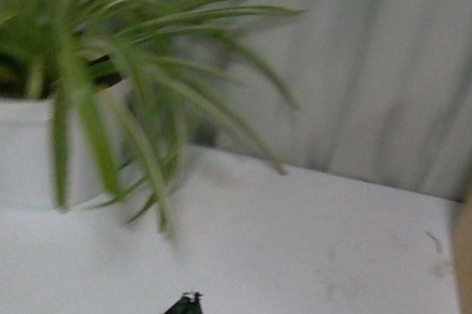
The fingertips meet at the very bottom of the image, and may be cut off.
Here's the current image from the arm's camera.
### Is the potted plant positioned to the left or right of the gripper in this frame?
1: left
2: right
1

### How far must I push the gripper forward so the fingertips line up with the potted plant?
1: 8.6 centimetres
2: 35.8 centimetres
3: 17.6 centimetres
2

